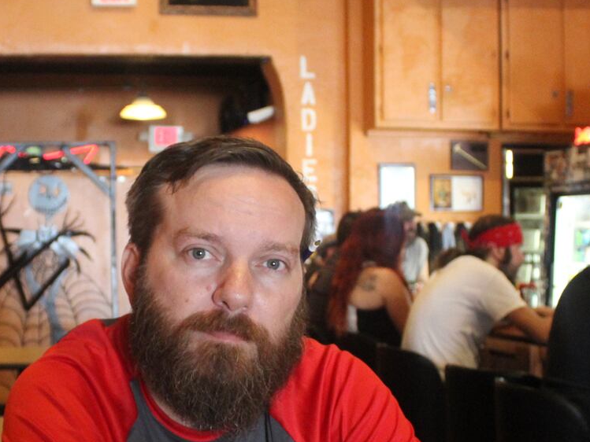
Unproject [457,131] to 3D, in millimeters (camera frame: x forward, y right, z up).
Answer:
(7104, 1322, 725)

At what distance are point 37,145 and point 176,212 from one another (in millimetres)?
3709

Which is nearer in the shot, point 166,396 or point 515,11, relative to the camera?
point 166,396

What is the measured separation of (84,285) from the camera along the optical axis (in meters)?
4.63

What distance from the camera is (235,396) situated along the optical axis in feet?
3.74

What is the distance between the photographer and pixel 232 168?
4.02 feet

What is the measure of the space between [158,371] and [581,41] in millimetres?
6801

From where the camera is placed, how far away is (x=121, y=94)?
27.9 ft

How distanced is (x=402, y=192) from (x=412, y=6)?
1.47 m

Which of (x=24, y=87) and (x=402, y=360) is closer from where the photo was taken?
(x=402, y=360)

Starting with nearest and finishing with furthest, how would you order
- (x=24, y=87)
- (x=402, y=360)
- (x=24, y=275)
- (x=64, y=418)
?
(x=64, y=418) → (x=402, y=360) → (x=24, y=275) → (x=24, y=87)

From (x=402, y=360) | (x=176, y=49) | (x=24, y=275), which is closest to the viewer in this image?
(x=402, y=360)

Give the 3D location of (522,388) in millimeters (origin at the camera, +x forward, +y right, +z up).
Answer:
(2412, 648, -486)

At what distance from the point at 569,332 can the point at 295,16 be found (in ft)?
15.3

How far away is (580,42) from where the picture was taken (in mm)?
7244

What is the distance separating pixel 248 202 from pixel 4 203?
12.0 feet

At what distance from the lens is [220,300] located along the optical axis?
1.16 meters

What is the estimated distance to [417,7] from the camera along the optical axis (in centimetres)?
687

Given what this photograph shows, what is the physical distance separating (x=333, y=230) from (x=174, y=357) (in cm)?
583

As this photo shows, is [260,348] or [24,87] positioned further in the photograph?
[24,87]

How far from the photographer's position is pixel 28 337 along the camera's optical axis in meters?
4.50

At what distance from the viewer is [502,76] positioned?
23.2 ft

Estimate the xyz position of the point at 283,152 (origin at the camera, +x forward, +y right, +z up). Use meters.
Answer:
(6.79, -0.11, 0.55)
